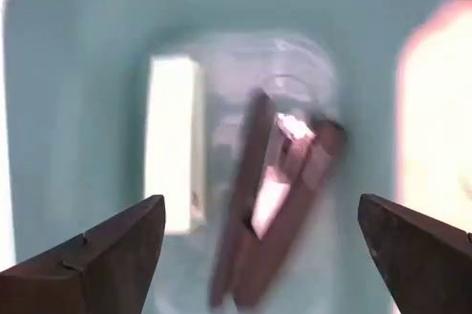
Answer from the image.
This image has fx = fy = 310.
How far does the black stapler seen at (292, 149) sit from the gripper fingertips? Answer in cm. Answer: 10.3cm.
